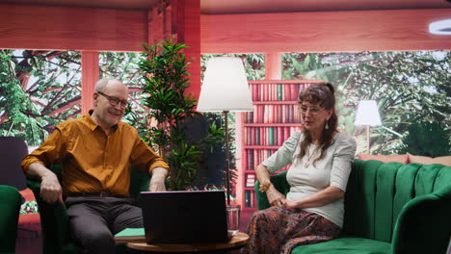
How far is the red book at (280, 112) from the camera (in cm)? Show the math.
Edges: (280, 104), (280, 122)
True size ≈ 24.5 cm
Size in the image = 122 - 104 = 18 px
Focal length ≈ 540 px
Depth = focal length × true size / size in the image = 540 × 24.5 / 18 = 735.0 cm
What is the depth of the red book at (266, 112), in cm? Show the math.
Edges: (266, 104), (265, 123)
True size ≈ 25.0 cm
Size in the image = √((266 - 265)² + (123 - 104)²) = 19 px
Depth = focal length × true size / size in the image = 540 × 25.0 / 19 = 710.5 cm
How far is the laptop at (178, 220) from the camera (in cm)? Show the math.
Edges: (142, 218), (227, 217)
True size ≈ 34.8 cm
Size in the image = √((227 - 142)² + (218 - 217)²) = 85 px
Depth = focal length × true size / size in the image = 540 × 34.8 / 85 = 221.1 cm
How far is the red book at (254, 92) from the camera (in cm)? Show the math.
Edges: (253, 83), (256, 101)
True size ≈ 23.8 cm
Size in the image = √((256 - 253)² + (101 - 83)²) = 18 px
Depth = focal length × true size / size in the image = 540 × 23.8 / 18 = 714.0 cm
